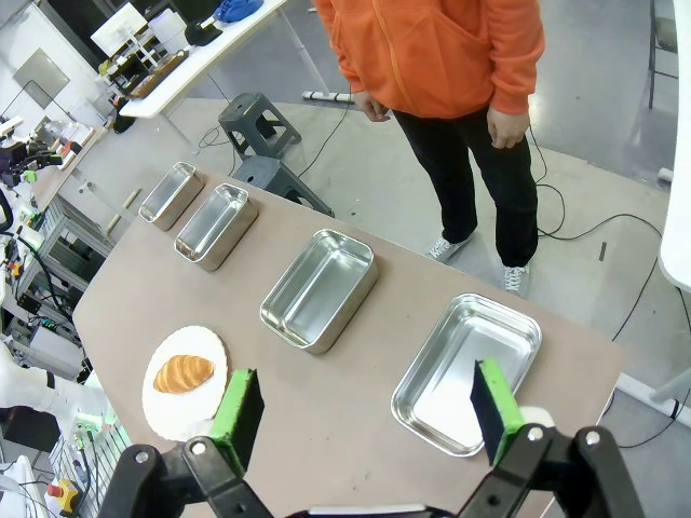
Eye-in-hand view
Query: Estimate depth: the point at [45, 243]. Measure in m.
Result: 1.727 metres
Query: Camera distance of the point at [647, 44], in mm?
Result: 1591 millimetres
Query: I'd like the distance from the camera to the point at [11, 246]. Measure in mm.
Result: 1853 millimetres
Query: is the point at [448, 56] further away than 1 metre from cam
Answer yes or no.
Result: no
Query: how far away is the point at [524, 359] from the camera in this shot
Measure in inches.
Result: 17.7 inches
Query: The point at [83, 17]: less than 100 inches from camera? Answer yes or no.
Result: no
